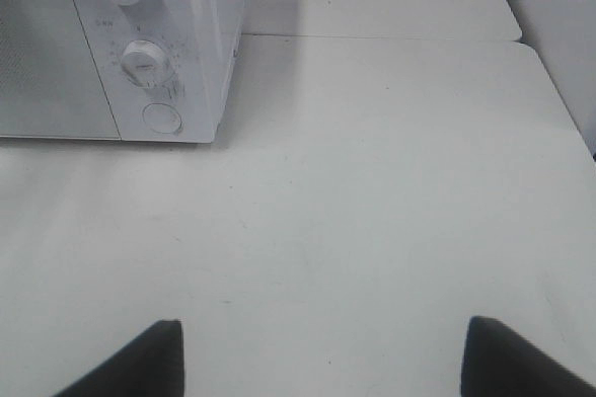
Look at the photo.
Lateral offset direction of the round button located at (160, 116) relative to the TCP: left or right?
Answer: From what I can see, left.
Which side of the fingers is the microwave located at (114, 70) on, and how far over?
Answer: 17.8 centimetres left, roughly.
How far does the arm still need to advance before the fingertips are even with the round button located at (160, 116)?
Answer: About 39.4 centimetres along the axis.
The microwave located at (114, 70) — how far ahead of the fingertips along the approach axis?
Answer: Approximately 37.2 centimetres.
